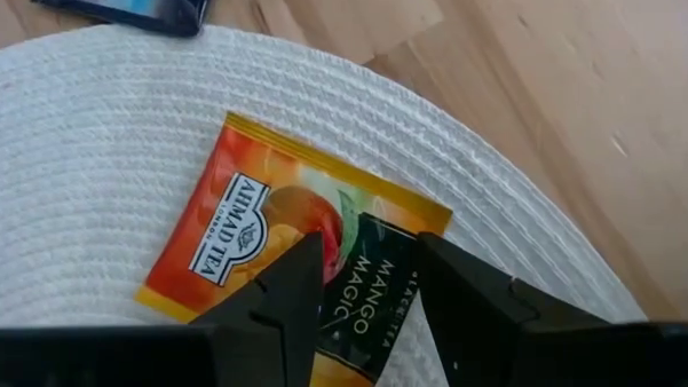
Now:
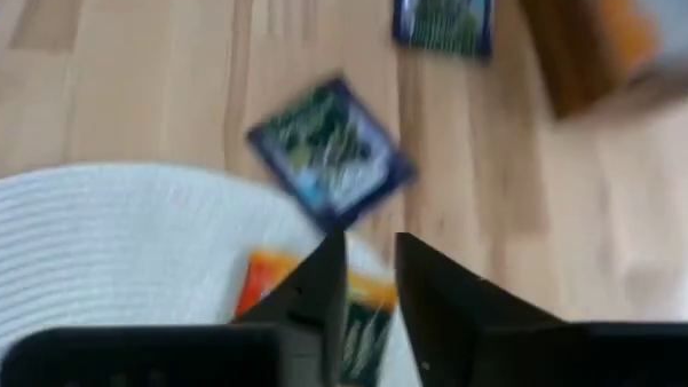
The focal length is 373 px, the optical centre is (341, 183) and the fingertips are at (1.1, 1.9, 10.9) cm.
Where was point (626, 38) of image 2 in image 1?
out of view
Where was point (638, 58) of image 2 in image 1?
out of view
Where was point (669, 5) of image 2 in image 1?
out of view
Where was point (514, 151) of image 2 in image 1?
out of view
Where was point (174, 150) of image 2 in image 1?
out of view
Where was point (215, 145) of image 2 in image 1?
[7, 15]
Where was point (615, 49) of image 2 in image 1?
out of view
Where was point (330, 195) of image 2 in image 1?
out of view
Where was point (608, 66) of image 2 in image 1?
out of view
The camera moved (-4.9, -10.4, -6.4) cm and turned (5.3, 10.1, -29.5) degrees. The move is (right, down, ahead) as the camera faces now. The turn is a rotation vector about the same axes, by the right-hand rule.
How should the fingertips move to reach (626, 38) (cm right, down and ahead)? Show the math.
Match in image 1: out of view, so can't triangulate
Estimated depth ≈ 19.6 cm
Right of the camera ≈ 15.2 cm
Down from the camera ≈ -7.7 cm
Offset = (right, down, depth) - fingertips = (15.2, -7.7, 19.6) - (1.1, 1.9, 10.9) = (14.1, -9.6, 8.7) cm
Between the fingers? no
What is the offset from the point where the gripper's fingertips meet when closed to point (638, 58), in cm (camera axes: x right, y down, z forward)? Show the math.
Match in image 1: out of view, so can't triangulate
Estimated depth ≈ 19.1 cm
Right of the camera ≈ 15.4 cm
Down from the camera ≈ -6.5 cm
Offset = (right, down, depth) - fingertips = (15.4, -6.5, 19.1) - (1.1, 1.9, 10.9) = (14.3, -8.4, 8.2) cm
Between the fingers? no
